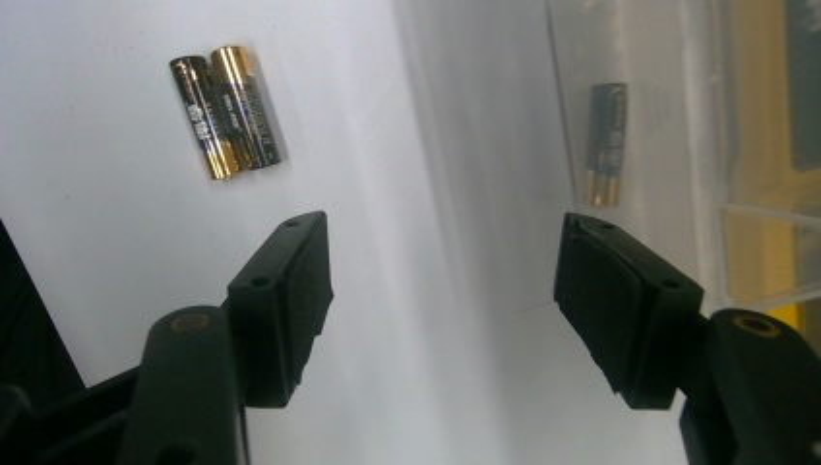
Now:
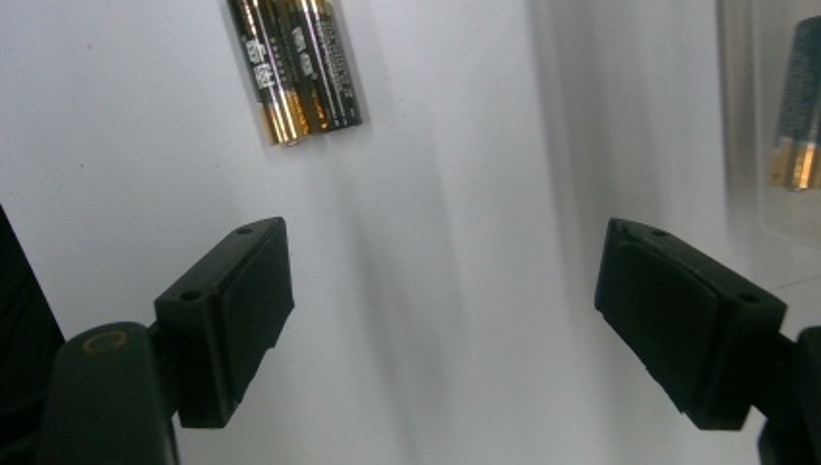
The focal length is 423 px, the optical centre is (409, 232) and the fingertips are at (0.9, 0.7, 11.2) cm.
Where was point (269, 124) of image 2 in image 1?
[209, 166]
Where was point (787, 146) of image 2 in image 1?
[590, 176]
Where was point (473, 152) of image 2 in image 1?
[372, 180]
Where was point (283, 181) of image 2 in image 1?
[224, 206]
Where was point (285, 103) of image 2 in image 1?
[220, 149]
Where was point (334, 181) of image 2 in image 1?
[264, 205]
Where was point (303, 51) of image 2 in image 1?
[231, 111]
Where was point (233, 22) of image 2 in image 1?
[178, 90]
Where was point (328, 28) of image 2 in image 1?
[249, 94]
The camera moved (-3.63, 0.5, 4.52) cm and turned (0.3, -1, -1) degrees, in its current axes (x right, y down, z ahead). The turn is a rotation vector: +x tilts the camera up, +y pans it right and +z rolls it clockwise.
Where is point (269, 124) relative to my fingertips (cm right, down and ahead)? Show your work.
In image 1: (209, 166)
Lens distortion: small
Corrected for the turn = (209, 166) rotated by (-0.3, 1, 1) degrees = (219, 165)
Parallax in x = 219 − 269 = -50 px
Pixels from centre = 219 − 409 = -190 px
Depth = (focal length × move right − pixels from centre × move ahead) / parallax = (423 × (-3.63) − (-190) × 4.52) / (-50) = (-1535.49 − (-858.8)) / (-50) = -676.69 / (-50) = 13.5 cm
Right of the camera = (x − centre x) × depth / focal length = (269 − 409) × 13.5 / 423 = -4.5 cm
Down from the camera = (y − centre y) × depth / focal length = (124 − 232) × 13.5 / 423 = -3.4 cm
Offset = (right, down, depth) − fingertips = (-4.5, -3.4, 13.5) − (0.9, 0.7, 11.2) = (-5.4, -4.1, 2.3) cm
Between the fingers? no
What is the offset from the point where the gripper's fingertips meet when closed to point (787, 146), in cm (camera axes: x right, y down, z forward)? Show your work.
In image 1: (590, 176)
Lens distortion: small
Corrected for the turn = (590, 176) rotated by (-0.3, 1, 1) degrees = (600, 181)
Parallax in x = 600 − 787 = -187 px
Pixels from centre = 600 − 409 = 191 px
Depth = (focal length × move right − pixels from centre × move ahead) / parallax = (423 × (-3.63) − 191 × 4.52) / (-187) = (-1535.49 − 863.32) / (-187) = -2398.81 / (-187) = 12.8 cm
Right of the camera ≈ 11.6 cm
Down from the camera ≈ -2.6 cm
Offset = (right, down, depth) − fingertips = (11.6, -2.6, 12.8) − (0.9, 0.7, 11.2) = (10.7, -3.3, 1.6) cm
Between the fingers? no
